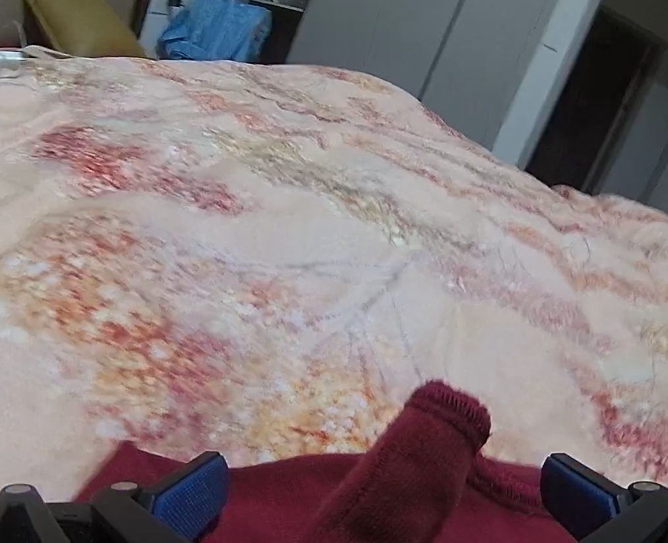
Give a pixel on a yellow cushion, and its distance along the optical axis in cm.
(76, 24), 124 centimeters
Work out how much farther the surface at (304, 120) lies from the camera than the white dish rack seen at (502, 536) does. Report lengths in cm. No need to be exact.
I can't see the white dish rack here.
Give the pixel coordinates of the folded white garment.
This photo doesn't show any folded white garment.
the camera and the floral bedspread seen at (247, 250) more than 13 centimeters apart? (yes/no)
yes
